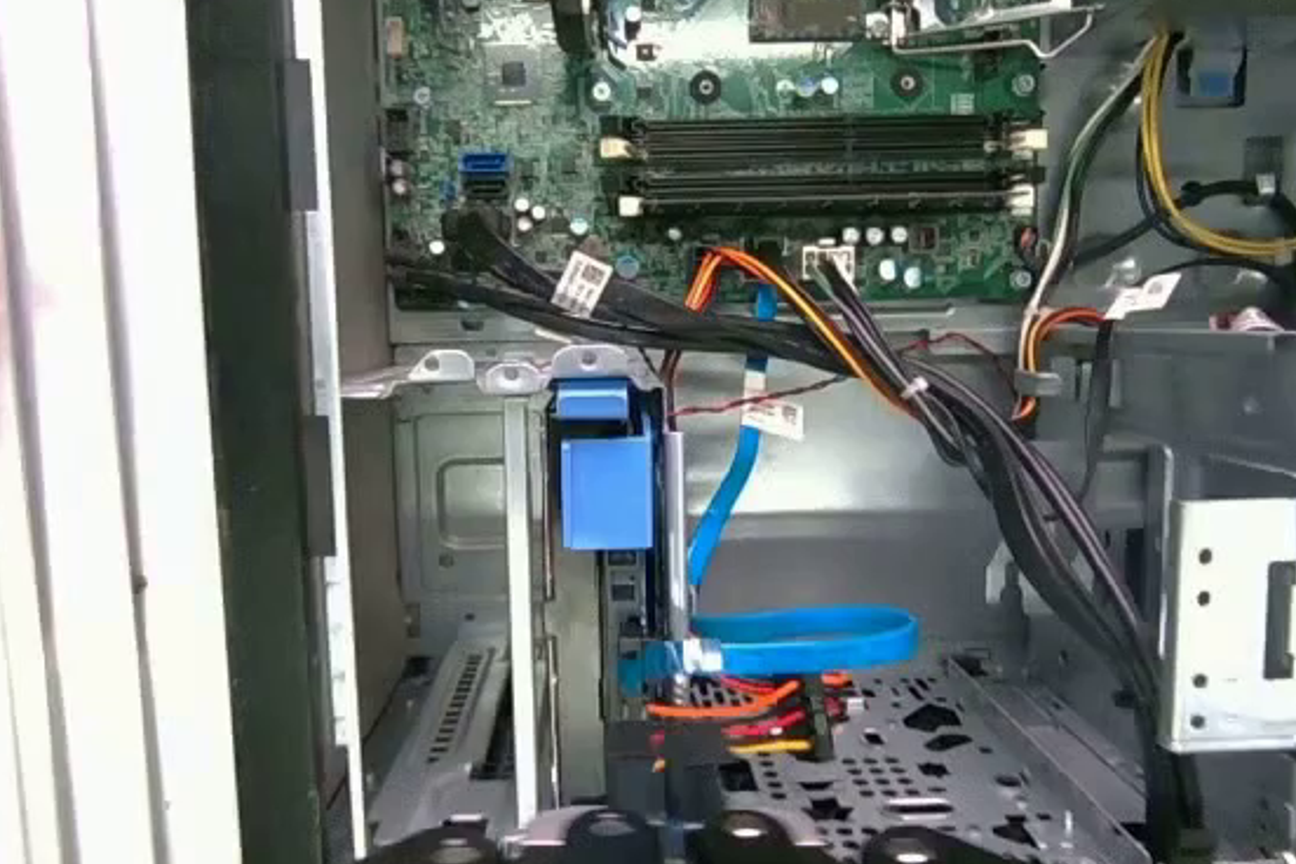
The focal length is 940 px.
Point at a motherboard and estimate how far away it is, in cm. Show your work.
Pixel: (642, 66)
Endpoints: (383, 68), (1038, 68)
Span in the image = 1038 - 383 = 655 px
Real span: about 24.4 cm
Distance from the camera = focal length * real span / span in the image = 940 * 24.4 / 655 = 35.0 cm
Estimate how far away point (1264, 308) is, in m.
0.348
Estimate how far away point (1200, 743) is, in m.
0.219
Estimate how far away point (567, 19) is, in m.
0.286
